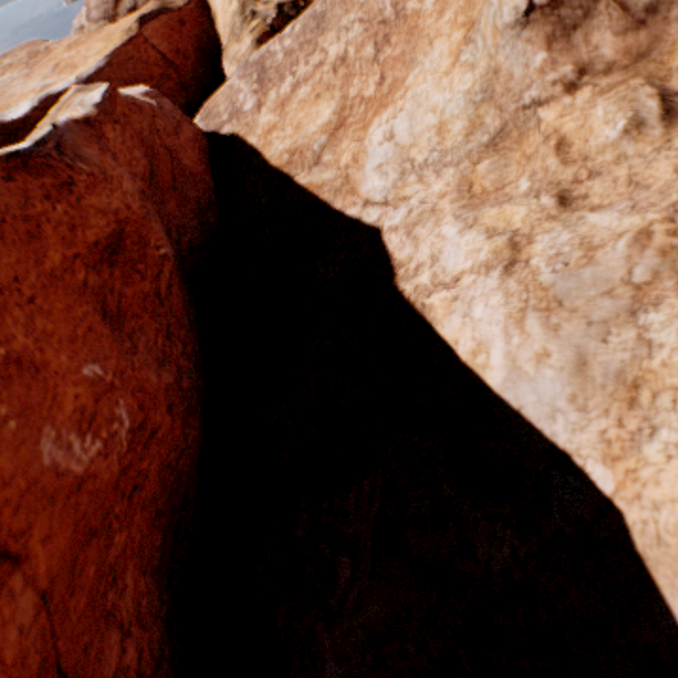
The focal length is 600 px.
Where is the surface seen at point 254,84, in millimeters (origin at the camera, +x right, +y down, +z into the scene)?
(-3258, -10026, 22783)

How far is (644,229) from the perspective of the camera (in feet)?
36.4

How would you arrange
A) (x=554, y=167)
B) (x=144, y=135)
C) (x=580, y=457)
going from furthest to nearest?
(x=144, y=135), (x=554, y=167), (x=580, y=457)

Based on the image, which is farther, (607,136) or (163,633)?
(607,136)

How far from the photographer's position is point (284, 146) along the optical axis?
20.8 m

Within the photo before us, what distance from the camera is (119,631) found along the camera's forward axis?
948cm

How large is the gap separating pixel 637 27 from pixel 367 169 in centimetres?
816

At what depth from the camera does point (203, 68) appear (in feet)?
112

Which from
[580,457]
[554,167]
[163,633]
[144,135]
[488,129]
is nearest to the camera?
[580,457]

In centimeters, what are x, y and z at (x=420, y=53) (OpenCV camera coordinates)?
(264, -921, 1832)

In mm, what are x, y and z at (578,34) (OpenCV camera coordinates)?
(5924, -7513, 13733)

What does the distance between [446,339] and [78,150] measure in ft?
27.5

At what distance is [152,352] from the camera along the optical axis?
12.4 meters

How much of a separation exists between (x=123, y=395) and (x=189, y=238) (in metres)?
10.5

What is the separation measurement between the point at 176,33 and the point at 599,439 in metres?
32.1

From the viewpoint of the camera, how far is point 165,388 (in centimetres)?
1204

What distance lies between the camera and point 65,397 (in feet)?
27.9

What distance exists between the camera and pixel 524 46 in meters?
14.4

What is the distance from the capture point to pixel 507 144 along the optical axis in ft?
49.4

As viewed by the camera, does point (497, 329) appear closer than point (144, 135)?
Yes

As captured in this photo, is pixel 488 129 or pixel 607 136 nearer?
pixel 607 136

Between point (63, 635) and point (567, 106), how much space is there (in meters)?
14.1

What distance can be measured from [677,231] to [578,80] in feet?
16.9
